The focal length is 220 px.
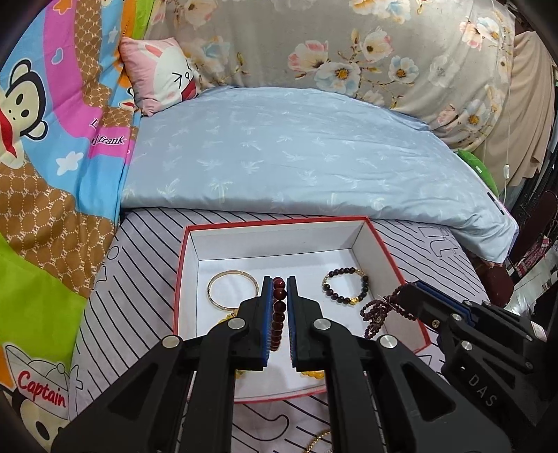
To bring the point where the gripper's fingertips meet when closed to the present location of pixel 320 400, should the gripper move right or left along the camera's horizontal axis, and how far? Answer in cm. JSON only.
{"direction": "right", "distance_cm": 4.2}

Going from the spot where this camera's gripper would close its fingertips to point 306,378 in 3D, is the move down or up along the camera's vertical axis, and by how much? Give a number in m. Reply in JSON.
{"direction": "down", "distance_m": 0.120}

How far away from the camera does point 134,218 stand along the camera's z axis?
0.999 ft

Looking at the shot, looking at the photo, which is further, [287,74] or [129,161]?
[287,74]

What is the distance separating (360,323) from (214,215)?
260 mm

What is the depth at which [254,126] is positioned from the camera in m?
0.52

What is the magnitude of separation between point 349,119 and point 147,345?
860mm

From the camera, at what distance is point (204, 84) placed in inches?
32.14

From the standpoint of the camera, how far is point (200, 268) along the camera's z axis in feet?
0.85

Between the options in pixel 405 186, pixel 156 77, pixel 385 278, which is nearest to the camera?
pixel 385 278

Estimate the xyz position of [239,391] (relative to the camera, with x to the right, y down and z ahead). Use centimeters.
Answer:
(-3.9, 16.2, 16.1)

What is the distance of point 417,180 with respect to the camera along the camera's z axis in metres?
0.44

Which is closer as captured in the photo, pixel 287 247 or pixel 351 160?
pixel 287 247

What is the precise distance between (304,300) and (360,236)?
21.5 cm

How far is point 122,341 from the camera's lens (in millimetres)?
170

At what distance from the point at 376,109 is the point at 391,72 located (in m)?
0.22

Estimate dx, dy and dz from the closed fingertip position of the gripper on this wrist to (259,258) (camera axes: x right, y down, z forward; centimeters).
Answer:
(-2.6, 0.8, 15.1)

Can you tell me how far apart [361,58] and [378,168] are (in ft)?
2.32

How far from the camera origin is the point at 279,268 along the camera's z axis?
27.3cm

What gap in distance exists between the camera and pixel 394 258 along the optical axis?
0.30 m

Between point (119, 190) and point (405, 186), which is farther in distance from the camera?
point (405, 186)

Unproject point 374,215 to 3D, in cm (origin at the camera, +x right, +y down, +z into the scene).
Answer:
(16.6, -1.9, 34.9)

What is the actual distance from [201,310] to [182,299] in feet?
0.16

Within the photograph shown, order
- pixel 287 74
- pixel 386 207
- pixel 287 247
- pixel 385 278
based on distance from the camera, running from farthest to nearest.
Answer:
pixel 287 74 > pixel 386 207 > pixel 287 247 > pixel 385 278

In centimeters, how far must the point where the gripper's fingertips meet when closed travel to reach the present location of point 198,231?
14.0

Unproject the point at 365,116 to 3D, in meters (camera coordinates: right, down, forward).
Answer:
(0.367, -0.471, 0.778)

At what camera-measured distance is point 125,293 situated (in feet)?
0.70
